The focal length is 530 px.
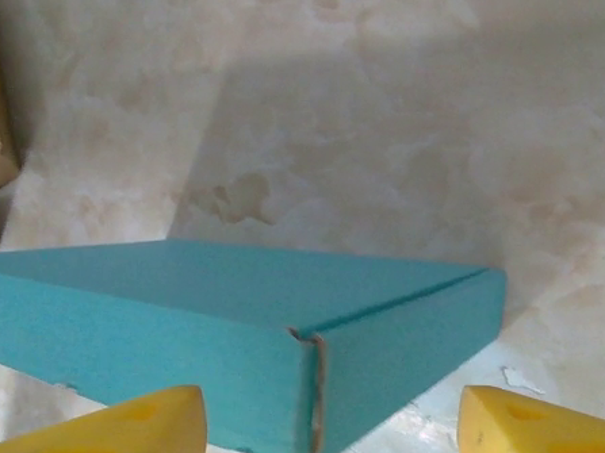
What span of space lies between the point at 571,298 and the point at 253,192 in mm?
161

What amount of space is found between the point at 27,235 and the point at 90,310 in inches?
12.31

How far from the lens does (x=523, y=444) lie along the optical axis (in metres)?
0.07

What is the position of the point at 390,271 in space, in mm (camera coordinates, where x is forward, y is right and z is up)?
(199, 33, -17)

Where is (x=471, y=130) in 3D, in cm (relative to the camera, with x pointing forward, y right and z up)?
(21.2, 6.9, 3.9)

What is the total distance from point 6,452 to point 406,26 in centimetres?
21.1

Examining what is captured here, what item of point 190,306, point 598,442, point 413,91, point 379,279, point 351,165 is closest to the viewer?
point 598,442

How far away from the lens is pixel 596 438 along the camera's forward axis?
2.74 inches

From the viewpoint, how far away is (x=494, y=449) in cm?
7.5

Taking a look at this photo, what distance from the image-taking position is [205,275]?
193 mm

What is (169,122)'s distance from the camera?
12.60 inches

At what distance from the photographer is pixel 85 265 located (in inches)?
8.19

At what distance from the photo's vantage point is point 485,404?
0.262 ft

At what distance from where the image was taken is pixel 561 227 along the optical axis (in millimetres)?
195

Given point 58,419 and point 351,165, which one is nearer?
point 351,165

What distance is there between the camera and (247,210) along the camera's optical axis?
288 mm

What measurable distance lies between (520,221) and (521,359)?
0.06 meters

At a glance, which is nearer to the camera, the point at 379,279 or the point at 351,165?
the point at 379,279

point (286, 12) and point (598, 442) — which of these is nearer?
point (598, 442)

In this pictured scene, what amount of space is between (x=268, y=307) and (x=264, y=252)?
120mm

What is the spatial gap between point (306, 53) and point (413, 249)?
109mm

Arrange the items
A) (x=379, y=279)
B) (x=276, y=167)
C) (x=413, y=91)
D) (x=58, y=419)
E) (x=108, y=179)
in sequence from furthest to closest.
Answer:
(x=58, y=419) → (x=108, y=179) → (x=276, y=167) → (x=413, y=91) → (x=379, y=279)

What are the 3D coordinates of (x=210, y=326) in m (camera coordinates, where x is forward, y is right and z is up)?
(0.128, -0.022, -0.024)
